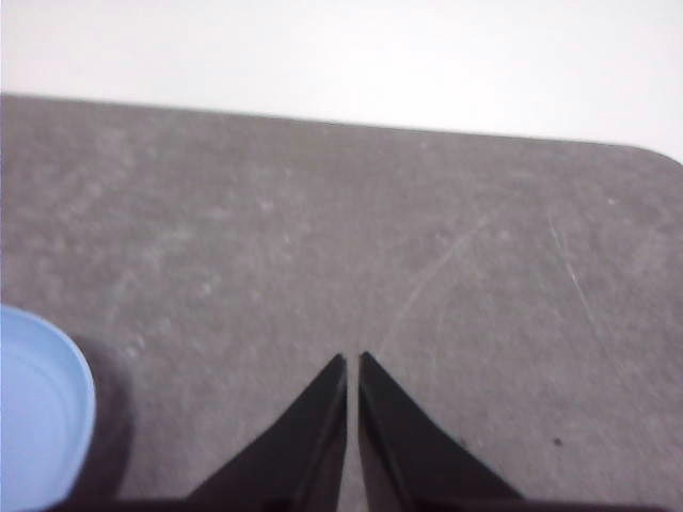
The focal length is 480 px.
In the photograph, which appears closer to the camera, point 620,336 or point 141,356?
point 141,356

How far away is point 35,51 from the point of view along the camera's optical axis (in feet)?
2.061

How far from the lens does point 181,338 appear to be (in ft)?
0.984

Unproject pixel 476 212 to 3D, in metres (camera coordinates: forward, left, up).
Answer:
(0.494, -0.130, 0.043)

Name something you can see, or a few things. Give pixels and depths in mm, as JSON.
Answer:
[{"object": "blue plate", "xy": [37, 410], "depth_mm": 244}]

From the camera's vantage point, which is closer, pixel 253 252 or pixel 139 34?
pixel 253 252

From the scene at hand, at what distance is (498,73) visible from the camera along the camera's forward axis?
2.123ft

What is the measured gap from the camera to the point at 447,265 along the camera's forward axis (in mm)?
403

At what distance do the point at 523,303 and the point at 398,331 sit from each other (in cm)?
10.8

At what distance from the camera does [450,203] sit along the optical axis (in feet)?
1.667

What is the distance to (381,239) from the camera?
16.87 inches

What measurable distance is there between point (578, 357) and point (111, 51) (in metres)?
0.650

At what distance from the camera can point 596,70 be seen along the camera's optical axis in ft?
2.121

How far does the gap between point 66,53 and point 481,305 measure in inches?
24.43

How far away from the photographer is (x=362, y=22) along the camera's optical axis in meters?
0.613

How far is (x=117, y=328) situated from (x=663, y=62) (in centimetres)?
72.3

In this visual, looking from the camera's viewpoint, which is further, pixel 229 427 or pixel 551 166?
pixel 551 166

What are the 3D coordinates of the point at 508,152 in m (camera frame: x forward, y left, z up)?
(0.670, -0.220, 0.143)
